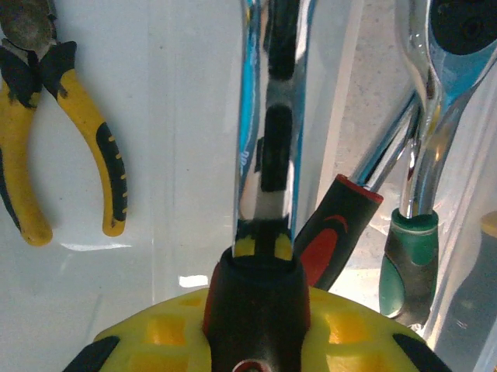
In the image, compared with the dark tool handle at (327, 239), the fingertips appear lower.
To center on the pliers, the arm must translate left.
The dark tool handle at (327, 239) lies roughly 3.2 cm from the fingertips.
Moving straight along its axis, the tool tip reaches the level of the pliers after 7.6 cm.
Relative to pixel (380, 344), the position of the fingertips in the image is higher.
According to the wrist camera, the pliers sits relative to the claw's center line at 6.4 cm up.
